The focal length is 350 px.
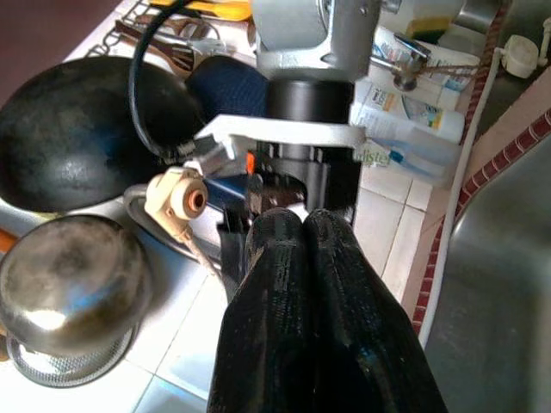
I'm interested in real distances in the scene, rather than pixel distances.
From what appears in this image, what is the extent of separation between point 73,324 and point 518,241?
0.534 m

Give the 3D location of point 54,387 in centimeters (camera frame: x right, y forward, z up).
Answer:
(-28.6, 44.0, -23.4)

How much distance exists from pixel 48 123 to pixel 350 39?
0.411 metres

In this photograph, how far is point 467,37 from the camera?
0.650 meters

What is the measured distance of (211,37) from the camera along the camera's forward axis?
2.319 feet

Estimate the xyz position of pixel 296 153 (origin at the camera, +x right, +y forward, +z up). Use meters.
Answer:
(0.010, 0.191, 0.028)

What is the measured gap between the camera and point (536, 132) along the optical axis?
0.330 meters

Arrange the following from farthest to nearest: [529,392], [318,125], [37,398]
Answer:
[37,398], [529,392], [318,125]

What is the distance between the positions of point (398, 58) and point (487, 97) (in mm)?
186

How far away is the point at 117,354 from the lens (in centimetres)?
46.4

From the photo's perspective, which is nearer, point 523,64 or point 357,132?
point 357,132

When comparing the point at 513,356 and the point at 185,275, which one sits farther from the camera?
the point at 185,275

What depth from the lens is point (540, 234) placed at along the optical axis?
0.413 meters

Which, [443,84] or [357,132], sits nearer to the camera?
[357,132]

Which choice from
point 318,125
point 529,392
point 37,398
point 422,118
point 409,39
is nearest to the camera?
point 318,125

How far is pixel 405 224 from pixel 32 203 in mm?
533

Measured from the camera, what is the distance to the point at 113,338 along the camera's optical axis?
0.419 metres

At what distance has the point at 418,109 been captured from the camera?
56.6 centimetres

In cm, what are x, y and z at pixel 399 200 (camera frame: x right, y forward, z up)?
(20.4, 58.1, 0.7)

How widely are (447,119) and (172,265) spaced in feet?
1.621

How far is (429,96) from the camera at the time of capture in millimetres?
672

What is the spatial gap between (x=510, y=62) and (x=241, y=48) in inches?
18.95

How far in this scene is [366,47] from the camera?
0.180 metres
